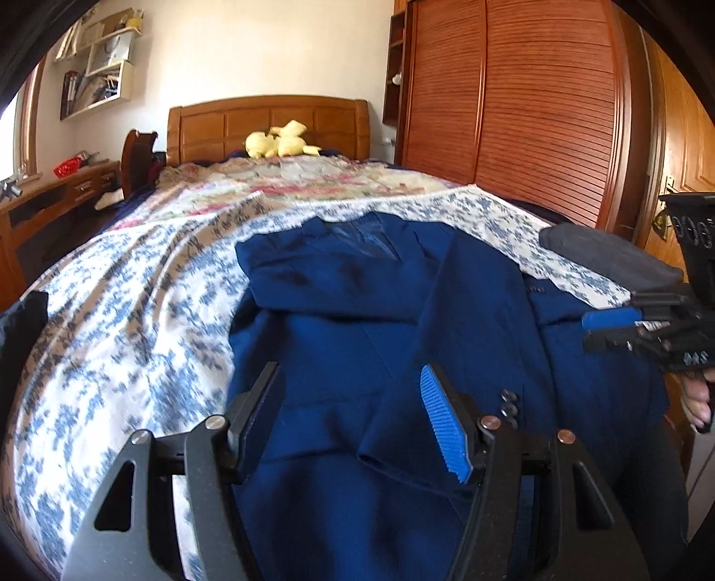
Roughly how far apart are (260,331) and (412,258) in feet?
0.884

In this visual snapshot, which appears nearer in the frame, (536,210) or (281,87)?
(536,210)

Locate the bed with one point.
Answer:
(111,313)

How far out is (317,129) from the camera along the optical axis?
164.4cm

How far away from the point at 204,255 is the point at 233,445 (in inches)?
17.46

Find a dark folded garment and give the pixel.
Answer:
[599,257]

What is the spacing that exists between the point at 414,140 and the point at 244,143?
1.101 metres

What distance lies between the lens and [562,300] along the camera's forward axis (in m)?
0.313

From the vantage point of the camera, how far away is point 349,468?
5.15 inches

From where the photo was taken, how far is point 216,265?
15.73 inches

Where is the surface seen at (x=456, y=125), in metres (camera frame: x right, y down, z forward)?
(0.519, -0.886, 1.143)

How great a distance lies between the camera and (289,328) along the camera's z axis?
10.25 inches

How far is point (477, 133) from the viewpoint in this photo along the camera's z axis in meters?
1.031

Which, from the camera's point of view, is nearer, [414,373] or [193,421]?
[193,421]

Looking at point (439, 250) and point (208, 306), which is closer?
point (208, 306)

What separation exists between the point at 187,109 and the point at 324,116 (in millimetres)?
974

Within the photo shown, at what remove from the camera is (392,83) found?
64.08 inches

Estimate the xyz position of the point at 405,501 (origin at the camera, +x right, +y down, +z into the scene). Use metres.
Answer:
(0.027, 0.109, 0.116)

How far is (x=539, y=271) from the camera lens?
0.449 metres
